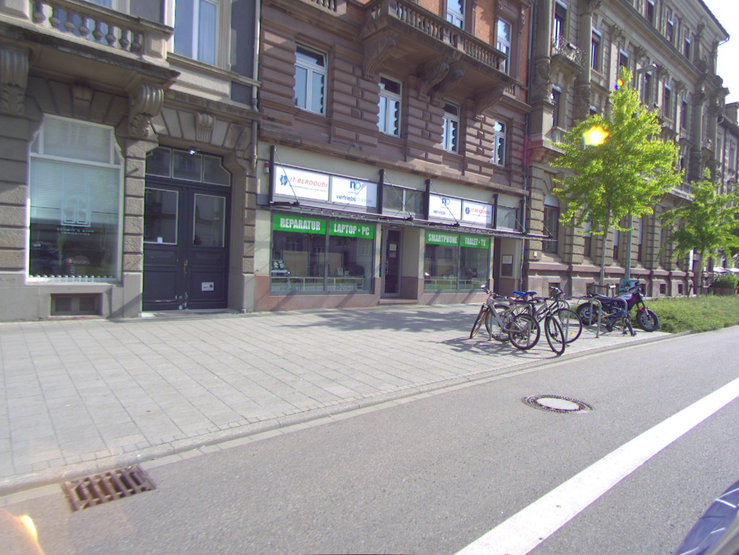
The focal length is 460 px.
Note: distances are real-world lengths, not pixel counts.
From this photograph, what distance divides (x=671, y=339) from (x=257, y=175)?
10.7 m

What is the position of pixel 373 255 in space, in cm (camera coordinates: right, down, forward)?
(12, -64, 1391)

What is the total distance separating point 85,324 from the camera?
8.52 metres

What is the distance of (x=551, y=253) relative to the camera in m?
21.0

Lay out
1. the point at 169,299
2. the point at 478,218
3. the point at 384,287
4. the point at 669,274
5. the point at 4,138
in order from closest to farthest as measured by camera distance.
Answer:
the point at 4,138 < the point at 169,299 < the point at 384,287 < the point at 478,218 < the point at 669,274

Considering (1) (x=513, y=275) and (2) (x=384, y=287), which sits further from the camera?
(1) (x=513, y=275)

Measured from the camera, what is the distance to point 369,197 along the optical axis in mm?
13657

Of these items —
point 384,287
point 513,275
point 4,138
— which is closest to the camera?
point 4,138

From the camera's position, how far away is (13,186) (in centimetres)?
830

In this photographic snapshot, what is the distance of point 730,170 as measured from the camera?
122 feet

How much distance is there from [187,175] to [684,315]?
14071mm

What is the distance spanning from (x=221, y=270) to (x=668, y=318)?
485 inches

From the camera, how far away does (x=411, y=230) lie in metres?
15.6

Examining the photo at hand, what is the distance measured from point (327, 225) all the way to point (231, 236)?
2650 mm

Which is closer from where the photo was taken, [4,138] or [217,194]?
[4,138]

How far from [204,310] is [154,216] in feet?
26.0

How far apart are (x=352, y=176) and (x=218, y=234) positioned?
408 centimetres

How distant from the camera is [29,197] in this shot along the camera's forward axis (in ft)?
28.2

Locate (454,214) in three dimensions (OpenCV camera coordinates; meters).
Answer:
(2.99, -2.13, 16.20)

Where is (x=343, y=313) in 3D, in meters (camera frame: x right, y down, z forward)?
(-0.68, 0.91, 11.95)

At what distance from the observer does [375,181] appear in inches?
539

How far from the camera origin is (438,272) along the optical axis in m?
17.0

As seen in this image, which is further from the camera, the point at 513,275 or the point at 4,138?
the point at 513,275
